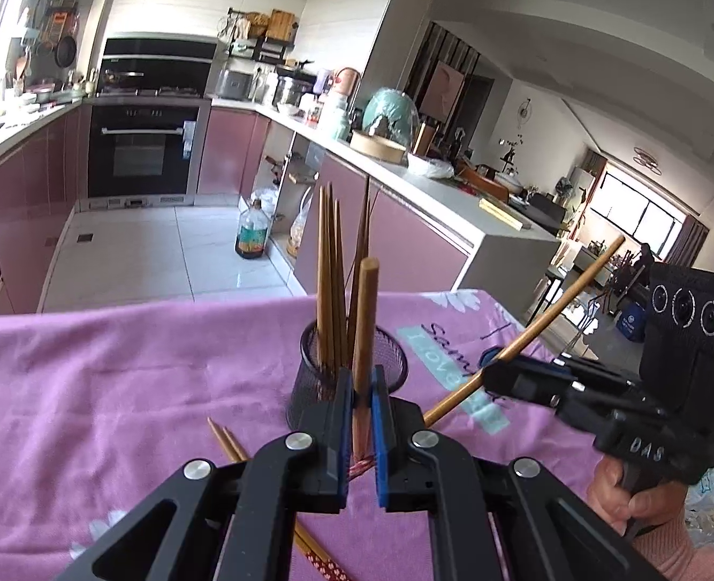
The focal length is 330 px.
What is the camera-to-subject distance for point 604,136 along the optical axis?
3895 millimetres

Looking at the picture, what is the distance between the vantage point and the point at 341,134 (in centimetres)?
134.6

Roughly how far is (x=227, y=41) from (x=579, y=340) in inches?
173.79

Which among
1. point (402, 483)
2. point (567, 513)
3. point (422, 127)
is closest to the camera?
point (567, 513)

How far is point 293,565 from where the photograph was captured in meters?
0.173

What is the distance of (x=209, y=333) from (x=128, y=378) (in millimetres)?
104

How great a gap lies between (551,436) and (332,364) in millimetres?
325

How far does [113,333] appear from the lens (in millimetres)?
268

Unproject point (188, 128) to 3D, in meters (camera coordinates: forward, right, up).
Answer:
(1.746, -1.091, 1.049)

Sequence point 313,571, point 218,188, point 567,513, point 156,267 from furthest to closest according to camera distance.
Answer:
point 218,188, point 156,267, point 313,571, point 567,513

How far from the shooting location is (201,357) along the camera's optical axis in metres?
0.305

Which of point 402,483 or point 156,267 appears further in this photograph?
point 156,267

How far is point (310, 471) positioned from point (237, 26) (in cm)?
281.3

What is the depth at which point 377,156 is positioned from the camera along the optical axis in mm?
1116

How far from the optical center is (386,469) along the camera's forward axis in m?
0.072

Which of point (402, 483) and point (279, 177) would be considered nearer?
point (402, 483)

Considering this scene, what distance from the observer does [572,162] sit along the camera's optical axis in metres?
4.995

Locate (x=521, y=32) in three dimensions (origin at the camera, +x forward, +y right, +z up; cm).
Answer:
(207.7, 153.9, 241.9)

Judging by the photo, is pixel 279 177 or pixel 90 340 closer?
pixel 90 340

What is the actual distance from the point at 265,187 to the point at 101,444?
191.6 cm

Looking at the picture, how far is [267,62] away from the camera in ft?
7.006

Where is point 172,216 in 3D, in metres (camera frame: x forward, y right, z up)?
(1.922, -1.235, 0.497)

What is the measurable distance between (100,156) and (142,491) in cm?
221.1
